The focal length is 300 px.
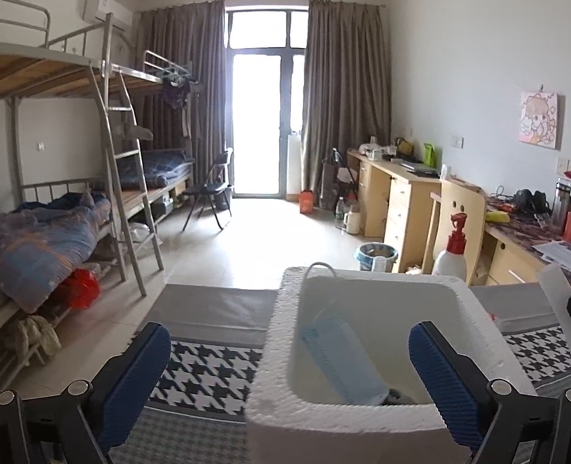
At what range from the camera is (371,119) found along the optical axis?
3533 mm

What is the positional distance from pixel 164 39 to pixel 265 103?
5.480 feet

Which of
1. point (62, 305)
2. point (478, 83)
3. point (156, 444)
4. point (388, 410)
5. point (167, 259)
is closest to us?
point (388, 410)

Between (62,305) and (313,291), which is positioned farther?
(62,305)

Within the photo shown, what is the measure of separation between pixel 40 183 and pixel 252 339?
7.515 feet

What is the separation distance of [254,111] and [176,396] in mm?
3803

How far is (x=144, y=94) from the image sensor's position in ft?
9.942

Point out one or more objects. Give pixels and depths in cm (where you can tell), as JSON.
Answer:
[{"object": "white strip", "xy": [570, 328]}, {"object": "pale blue soft packet", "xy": [337, 359], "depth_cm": 24.3}, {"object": "white foam box", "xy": [359, 458], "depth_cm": 12.8}]

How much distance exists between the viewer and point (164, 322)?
437mm

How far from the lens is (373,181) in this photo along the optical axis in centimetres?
257.3

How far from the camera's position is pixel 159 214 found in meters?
2.936

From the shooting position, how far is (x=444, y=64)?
6.676 feet

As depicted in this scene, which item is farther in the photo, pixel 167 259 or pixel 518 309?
pixel 167 259

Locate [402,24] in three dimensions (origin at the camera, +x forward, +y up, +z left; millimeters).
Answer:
(2704, 2452, -1366)

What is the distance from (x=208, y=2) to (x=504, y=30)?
11.256ft

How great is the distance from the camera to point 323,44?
319.5 cm

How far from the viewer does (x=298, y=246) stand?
2596mm

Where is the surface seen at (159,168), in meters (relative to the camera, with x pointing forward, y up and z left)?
(2.988, 0.691, 1.361)
